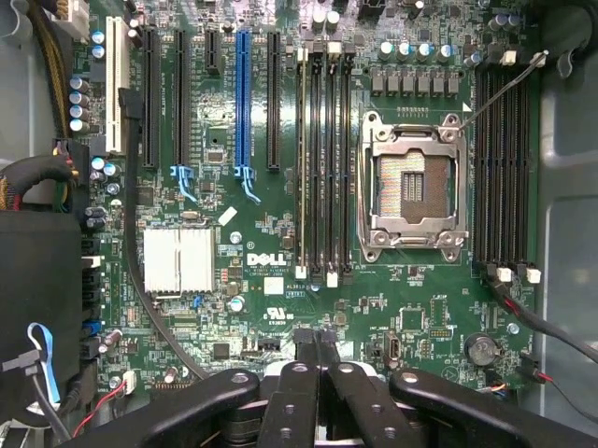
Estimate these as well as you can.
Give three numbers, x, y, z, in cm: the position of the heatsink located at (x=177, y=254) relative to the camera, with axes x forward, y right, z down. (24.2, -7.9, 1.7)
